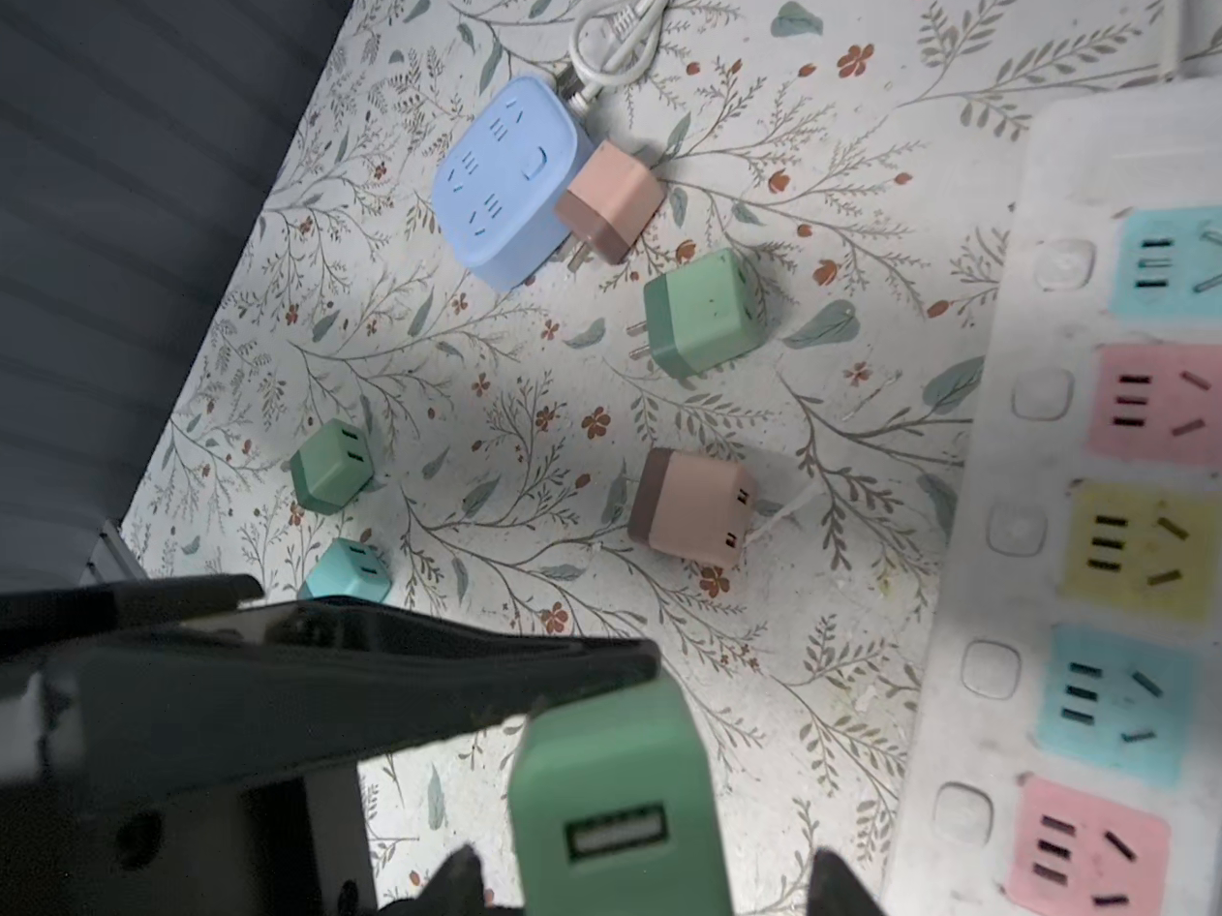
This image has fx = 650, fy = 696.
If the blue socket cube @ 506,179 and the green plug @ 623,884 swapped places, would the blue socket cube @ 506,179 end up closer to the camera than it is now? yes
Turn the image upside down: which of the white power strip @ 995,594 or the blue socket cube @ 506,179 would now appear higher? the white power strip
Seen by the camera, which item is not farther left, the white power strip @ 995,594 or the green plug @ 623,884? the white power strip
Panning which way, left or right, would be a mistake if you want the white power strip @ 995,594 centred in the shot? left
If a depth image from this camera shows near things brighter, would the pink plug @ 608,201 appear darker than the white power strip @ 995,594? yes
